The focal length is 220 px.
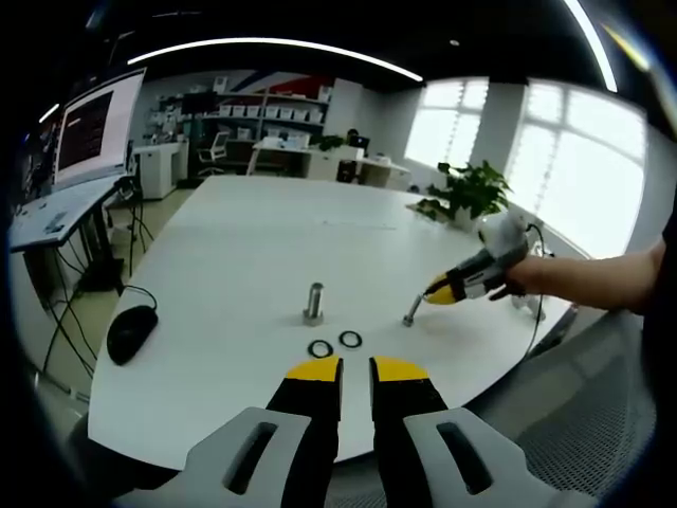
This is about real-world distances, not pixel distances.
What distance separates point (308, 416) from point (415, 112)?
16.750 feet

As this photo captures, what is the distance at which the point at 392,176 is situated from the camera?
11.088ft

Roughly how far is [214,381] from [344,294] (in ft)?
0.88

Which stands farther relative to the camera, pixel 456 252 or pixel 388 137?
pixel 388 137

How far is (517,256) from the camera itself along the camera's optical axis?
0.855 feet

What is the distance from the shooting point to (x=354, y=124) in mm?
5031

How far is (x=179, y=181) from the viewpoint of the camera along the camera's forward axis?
2.79 meters

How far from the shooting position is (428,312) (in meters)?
0.41

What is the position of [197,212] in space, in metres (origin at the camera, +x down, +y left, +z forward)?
(-0.140, 0.476, 0.558)

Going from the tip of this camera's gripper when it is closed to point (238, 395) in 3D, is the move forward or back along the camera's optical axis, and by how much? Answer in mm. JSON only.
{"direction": "forward", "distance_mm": 74}

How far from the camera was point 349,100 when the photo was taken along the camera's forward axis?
467.2cm

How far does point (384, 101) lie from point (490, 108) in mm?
3602

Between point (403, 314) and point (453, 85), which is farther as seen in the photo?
point (453, 85)

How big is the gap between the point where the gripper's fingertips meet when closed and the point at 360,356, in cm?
19.2

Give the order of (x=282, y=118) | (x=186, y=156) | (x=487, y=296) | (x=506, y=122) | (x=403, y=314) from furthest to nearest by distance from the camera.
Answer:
(x=282, y=118), (x=186, y=156), (x=506, y=122), (x=487, y=296), (x=403, y=314)

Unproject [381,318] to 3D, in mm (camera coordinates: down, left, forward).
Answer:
(103, -50, 372)

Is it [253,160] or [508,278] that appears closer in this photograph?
[508,278]

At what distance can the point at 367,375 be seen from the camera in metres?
0.27

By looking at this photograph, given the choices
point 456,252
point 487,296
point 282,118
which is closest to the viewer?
point 487,296

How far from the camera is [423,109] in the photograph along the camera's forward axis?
145.35 inches

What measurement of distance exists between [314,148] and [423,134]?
2.16m

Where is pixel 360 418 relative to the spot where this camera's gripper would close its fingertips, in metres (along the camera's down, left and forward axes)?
(0.136, -0.012, 0.088)

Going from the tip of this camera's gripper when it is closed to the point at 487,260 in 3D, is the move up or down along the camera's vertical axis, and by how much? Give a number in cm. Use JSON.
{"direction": "up", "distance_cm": 4.5}

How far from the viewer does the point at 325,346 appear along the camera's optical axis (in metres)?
0.30

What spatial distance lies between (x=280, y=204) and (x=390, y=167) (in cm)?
298.7

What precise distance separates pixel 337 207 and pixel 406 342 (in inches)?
23.67

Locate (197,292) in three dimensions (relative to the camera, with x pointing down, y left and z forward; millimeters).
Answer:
(59, 264, 312)
